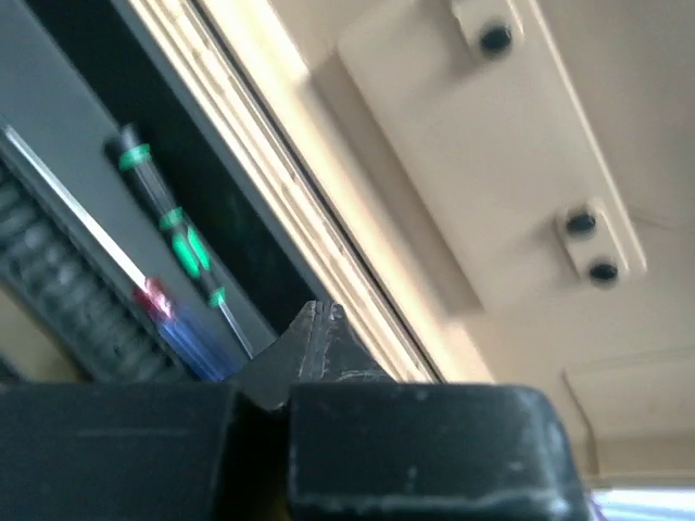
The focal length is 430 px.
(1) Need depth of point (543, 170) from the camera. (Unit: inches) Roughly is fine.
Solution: 8 inches.
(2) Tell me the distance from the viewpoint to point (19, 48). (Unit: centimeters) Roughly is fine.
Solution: 20 centimeters.
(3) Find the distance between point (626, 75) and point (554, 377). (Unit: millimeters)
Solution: 183 millimeters.
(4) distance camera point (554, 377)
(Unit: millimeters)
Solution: 276 millimeters.
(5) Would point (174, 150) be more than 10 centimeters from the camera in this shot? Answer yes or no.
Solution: Yes.
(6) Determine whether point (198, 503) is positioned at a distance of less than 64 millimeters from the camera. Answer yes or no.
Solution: Yes.
